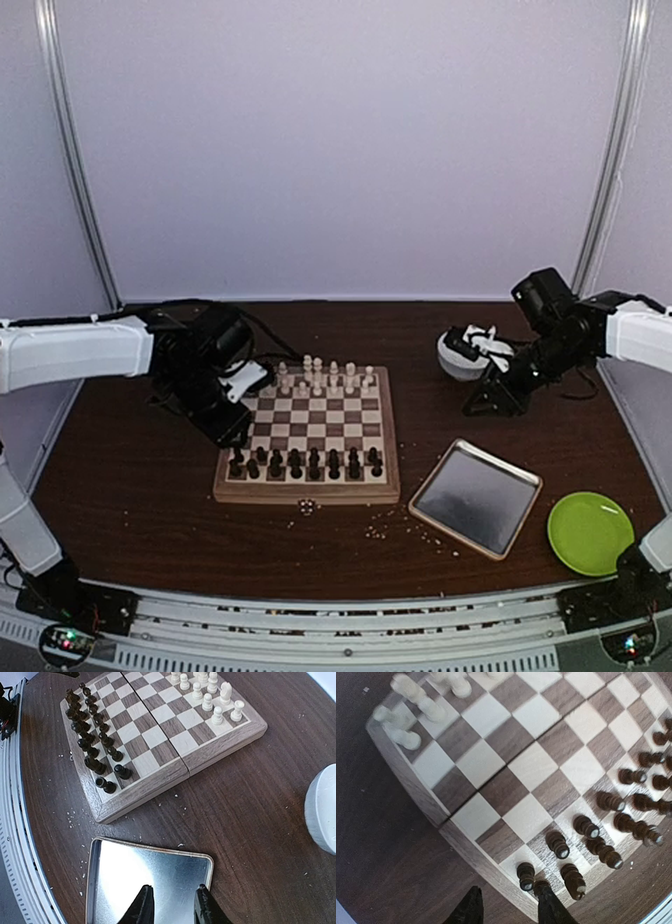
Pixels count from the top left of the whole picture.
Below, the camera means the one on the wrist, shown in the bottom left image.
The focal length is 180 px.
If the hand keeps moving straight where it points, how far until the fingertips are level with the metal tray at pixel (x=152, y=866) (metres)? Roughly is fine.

around 0.11 metres

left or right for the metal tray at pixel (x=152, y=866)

left

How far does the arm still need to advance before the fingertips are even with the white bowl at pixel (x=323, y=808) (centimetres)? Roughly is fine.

around 11 centimetres

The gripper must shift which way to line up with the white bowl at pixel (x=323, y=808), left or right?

right

